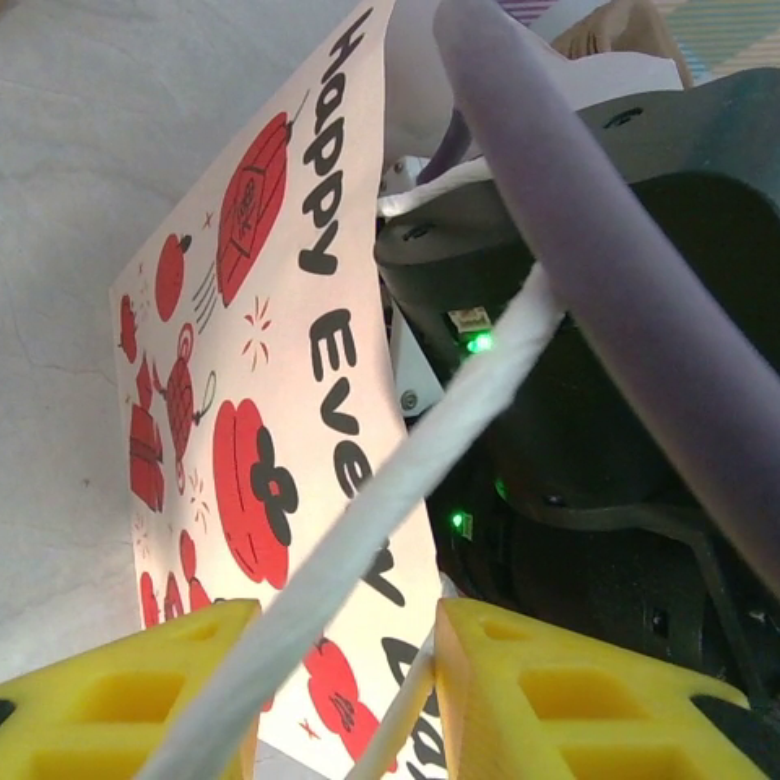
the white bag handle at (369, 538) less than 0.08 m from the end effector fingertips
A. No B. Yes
B. Yes

